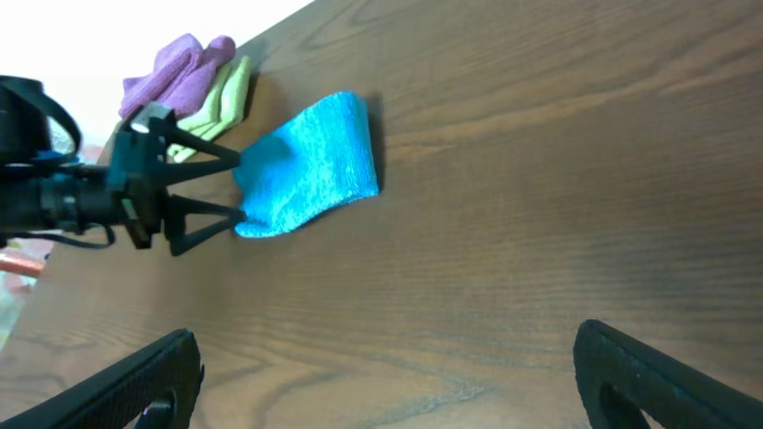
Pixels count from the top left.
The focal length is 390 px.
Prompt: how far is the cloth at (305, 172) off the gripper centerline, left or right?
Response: 71 mm left

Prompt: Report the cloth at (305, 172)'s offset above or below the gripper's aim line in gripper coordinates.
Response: 47 mm down

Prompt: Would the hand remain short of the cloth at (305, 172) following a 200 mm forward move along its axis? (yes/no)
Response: Yes

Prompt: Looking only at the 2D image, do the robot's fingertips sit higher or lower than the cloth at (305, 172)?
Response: Lower

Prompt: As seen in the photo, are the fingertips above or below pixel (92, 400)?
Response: Above

